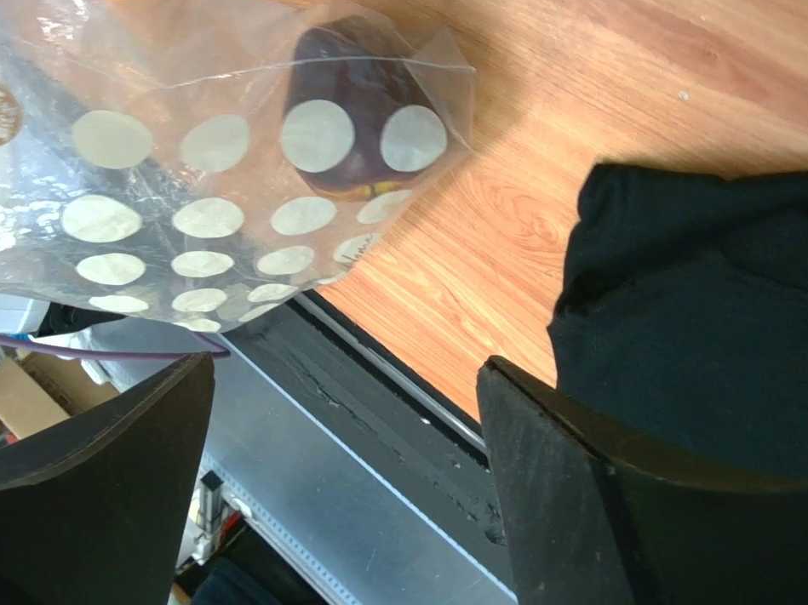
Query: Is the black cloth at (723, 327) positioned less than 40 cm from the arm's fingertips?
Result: yes
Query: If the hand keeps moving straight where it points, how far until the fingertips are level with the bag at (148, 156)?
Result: In the pointing direction, the distance still to close between the jaws and the bag is 8.0 cm.
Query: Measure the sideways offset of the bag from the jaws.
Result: The horizontal offset in the image from the tool tip to the bag is 6.9 cm to the left.
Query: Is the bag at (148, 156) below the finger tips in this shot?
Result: No.
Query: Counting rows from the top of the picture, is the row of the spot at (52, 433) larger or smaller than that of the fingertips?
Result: The row number is larger for the spot at (52, 433).
